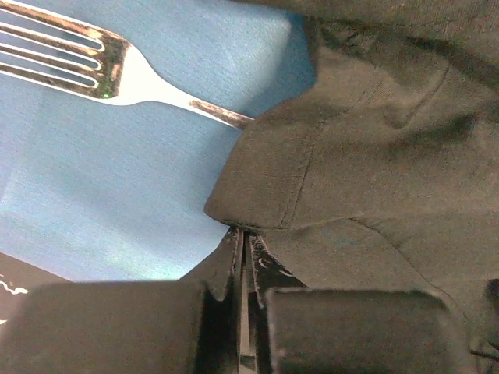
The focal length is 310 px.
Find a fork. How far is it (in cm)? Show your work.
Pixel: (120, 78)
Edge pixels: (112, 104), (130, 44)
Size in the image = sqrt((130 - 112)^2 + (104 - 44)^2) = 63 px
Physical size ≈ 2.4 cm
Distance = focal length * physical size / size in the image = 310 * 2.4 / 63 = 11.8 cm
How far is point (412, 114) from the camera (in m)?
0.12
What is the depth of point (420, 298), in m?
0.03
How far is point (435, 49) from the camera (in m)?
0.11
